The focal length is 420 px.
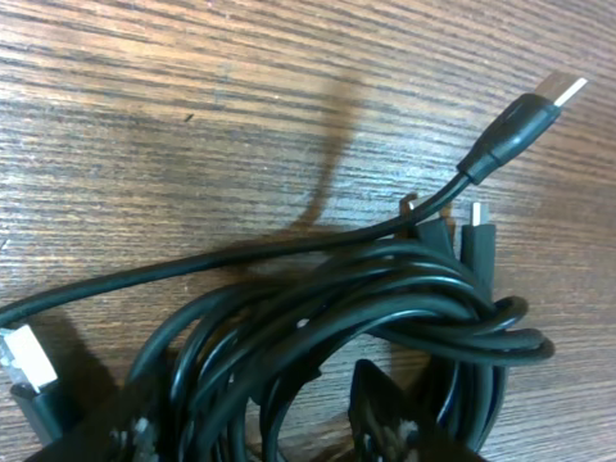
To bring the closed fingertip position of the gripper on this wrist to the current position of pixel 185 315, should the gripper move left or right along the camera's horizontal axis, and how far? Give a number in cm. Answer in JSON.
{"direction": "left", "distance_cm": 1.8}

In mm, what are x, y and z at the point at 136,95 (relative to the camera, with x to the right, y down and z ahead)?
(-36, -29, 85)

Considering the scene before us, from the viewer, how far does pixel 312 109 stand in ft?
0.345

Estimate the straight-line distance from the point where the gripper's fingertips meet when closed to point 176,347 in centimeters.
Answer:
2.2

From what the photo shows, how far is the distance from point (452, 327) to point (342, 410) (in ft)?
0.138

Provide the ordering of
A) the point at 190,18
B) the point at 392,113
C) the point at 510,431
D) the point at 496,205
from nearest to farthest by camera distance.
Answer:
the point at 190,18, the point at 392,113, the point at 496,205, the point at 510,431

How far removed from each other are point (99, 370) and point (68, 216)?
0.035m

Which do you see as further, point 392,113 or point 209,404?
point 392,113

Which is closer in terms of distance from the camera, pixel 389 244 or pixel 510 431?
pixel 389 244

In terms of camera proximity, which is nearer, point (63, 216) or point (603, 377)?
point (63, 216)

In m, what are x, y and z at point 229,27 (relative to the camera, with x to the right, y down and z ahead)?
(-0.018, -0.046, 0.092)

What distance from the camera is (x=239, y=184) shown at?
3.88 inches

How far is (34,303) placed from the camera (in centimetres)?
7.9

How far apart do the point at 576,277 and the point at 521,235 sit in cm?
3.8

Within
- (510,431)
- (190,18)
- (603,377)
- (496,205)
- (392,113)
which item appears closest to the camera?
(190,18)

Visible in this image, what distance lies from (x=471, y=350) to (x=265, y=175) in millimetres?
66

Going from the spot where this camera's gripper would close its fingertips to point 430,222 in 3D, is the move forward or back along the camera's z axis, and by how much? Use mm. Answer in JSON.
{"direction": "forward", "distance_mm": 24}

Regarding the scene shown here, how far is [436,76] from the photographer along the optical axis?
123 millimetres

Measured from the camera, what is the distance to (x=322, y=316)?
9.2 centimetres

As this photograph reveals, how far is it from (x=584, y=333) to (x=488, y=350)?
97 mm

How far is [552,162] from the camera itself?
0.152 meters

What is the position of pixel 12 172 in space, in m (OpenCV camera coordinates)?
(-0.058, -0.011, 0.076)

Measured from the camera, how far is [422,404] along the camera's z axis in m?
0.133

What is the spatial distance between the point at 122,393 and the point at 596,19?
7.29 inches

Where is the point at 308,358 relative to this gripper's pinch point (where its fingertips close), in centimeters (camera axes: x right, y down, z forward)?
(1.0, -0.4, 0.2)

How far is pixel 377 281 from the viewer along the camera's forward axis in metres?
0.099

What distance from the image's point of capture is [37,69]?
0.248 ft
